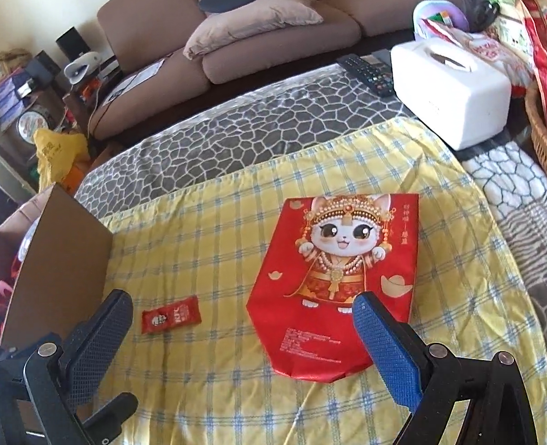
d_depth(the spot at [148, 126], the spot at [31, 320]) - 842 mm
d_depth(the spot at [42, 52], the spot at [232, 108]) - 483 mm
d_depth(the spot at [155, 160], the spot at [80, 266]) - 205 mm
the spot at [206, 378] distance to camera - 236 mm
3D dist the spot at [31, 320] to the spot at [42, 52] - 1854 mm
